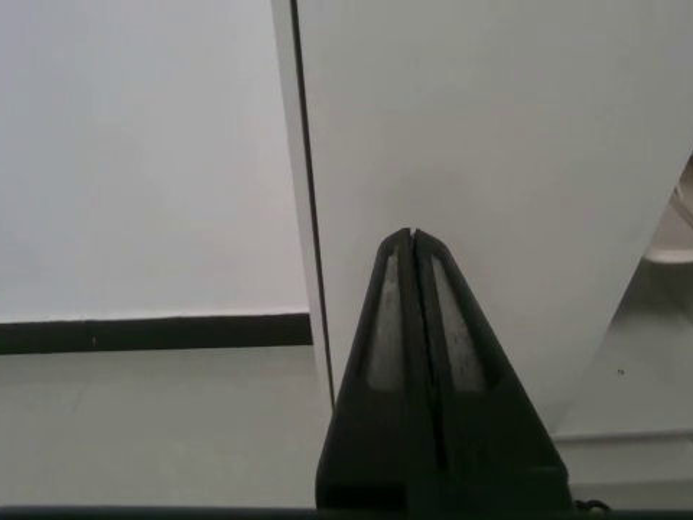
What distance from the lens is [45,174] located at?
63.8 cm

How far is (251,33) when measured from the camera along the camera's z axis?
52.5cm

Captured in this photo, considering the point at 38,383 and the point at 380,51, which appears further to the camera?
the point at 38,383

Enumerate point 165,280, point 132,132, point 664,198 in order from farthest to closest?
point 165,280
point 132,132
point 664,198

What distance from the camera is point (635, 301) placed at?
683 millimetres

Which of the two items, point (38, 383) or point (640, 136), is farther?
point (38, 383)

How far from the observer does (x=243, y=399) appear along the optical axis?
0.762m

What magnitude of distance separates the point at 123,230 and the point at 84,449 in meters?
0.332

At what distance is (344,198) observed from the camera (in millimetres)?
311

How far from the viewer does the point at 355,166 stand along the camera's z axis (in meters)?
0.296

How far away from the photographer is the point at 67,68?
1.816ft

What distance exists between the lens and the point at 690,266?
0.654 metres

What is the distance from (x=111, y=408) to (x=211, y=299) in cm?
22.7

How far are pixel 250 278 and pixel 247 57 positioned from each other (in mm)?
332

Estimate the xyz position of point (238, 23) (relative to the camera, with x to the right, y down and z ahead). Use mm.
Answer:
(-115, -254, 520)

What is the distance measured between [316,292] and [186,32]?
35.5 cm

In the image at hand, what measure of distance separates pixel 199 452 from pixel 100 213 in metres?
0.370

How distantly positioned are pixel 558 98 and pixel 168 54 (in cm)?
43.9

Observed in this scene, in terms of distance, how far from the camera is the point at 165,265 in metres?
0.731

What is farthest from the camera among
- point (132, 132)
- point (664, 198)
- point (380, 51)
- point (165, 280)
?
point (165, 280)

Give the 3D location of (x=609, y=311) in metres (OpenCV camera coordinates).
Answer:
(0.227, 0.044, 0.394)

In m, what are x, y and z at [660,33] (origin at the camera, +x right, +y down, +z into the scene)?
(0.173, -0.125, 0.251)

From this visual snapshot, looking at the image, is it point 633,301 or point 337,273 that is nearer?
point 337,273
